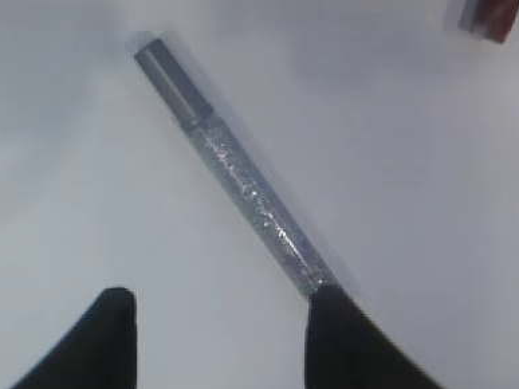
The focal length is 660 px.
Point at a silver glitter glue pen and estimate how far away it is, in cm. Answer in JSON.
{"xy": [217, 146], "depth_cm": 23.7}
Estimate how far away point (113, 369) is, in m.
0.096
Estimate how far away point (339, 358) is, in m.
0.095
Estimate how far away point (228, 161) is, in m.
0.239
